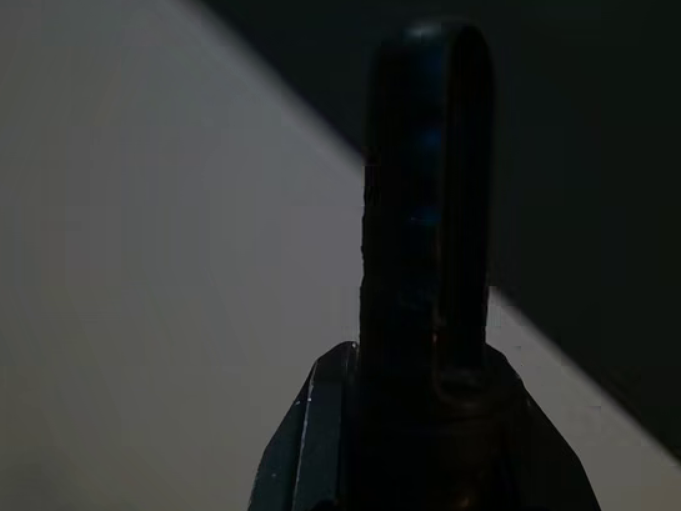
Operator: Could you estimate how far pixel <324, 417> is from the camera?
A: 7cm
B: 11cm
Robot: A
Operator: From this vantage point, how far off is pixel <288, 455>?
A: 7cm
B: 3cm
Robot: A
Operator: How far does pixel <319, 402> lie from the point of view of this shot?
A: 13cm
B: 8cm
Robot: B
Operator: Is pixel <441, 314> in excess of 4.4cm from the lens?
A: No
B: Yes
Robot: B
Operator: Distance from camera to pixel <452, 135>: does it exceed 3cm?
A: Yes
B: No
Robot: A
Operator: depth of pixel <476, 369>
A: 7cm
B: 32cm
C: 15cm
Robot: A
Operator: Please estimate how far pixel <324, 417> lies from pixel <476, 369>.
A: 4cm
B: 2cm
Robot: B
